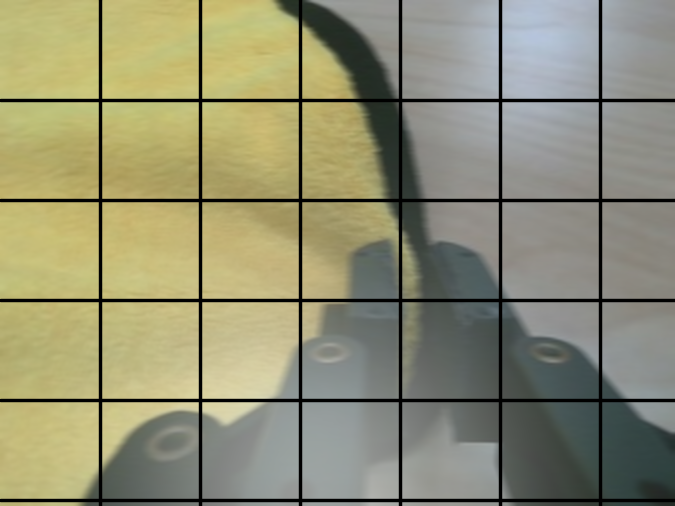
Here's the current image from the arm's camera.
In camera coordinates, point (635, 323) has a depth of 109 mm.
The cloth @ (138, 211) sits 134 mm from the camera.
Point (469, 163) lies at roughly 134 mm from the camera.
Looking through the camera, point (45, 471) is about 97 mm away.
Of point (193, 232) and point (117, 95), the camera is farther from point (117, 95).
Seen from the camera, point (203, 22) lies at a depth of 173 mm.
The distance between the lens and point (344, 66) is 145 mm.
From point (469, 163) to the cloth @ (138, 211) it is 97 mm.
